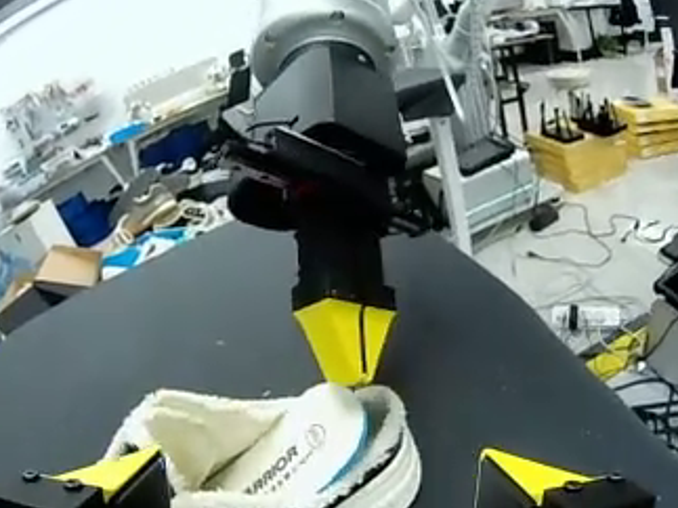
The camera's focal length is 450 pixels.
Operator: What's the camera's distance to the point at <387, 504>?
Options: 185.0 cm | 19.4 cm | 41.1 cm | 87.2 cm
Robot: 19.4 cm
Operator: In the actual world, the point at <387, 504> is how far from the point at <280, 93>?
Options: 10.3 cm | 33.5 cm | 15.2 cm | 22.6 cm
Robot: 22.6 cm
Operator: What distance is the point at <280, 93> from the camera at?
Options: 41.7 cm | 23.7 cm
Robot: 23.7 cm
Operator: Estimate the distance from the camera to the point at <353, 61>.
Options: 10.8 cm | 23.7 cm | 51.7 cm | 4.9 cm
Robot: 23.7 cm
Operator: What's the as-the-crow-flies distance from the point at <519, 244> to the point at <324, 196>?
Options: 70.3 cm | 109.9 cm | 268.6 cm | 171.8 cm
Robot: 171.8 cm
